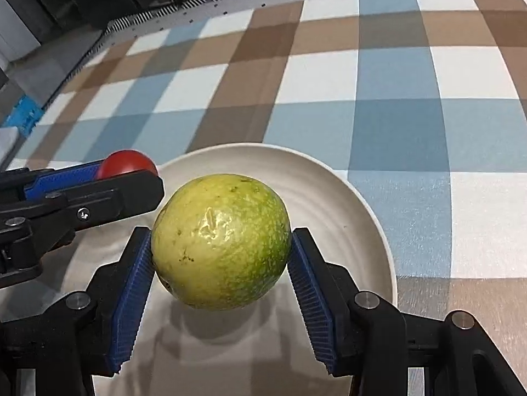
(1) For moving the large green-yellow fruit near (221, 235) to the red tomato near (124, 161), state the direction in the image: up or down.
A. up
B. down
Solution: A
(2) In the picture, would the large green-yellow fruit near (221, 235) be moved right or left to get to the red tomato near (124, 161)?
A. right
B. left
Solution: B
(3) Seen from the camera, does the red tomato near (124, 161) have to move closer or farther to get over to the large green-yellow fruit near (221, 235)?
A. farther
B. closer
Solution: B
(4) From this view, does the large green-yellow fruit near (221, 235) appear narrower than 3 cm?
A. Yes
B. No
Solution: B
